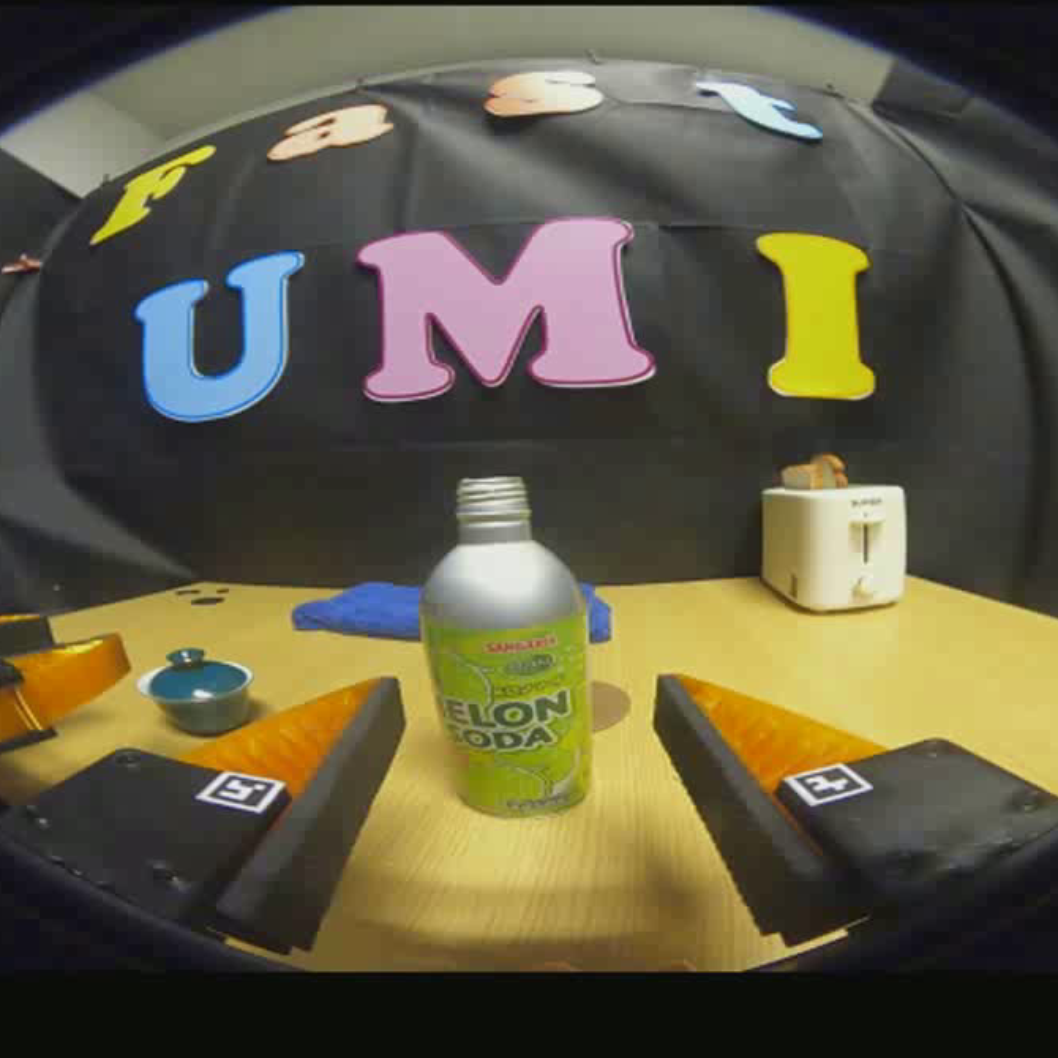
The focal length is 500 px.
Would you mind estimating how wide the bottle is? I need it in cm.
6.4

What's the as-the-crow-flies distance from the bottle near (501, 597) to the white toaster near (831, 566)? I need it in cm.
48.6

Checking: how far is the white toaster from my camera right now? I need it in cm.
50.2

